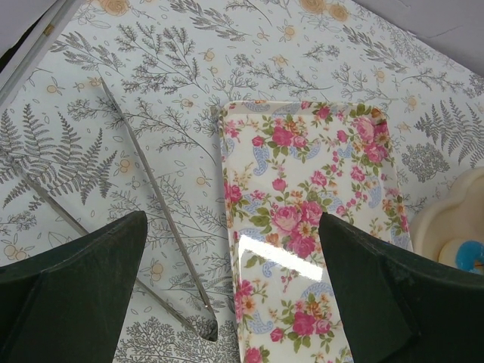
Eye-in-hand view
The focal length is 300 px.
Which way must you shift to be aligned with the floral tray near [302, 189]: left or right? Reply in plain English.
To line up with the floral tray near [302, 189], the gripper must shift right.
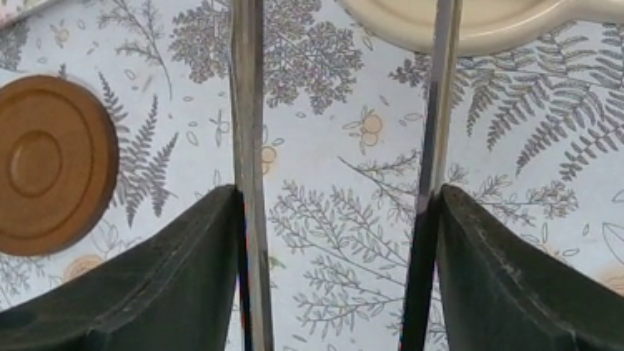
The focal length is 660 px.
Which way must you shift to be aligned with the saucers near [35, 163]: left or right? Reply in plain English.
To line up with the saucers, the gripper must shift left.
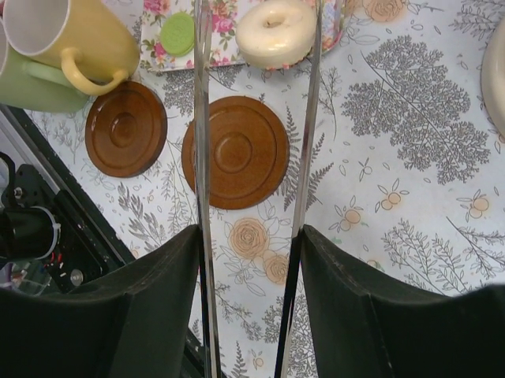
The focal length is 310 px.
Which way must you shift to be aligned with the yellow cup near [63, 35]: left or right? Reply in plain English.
To line up with the yellow cup near [63, 35], the gripper must shift left.
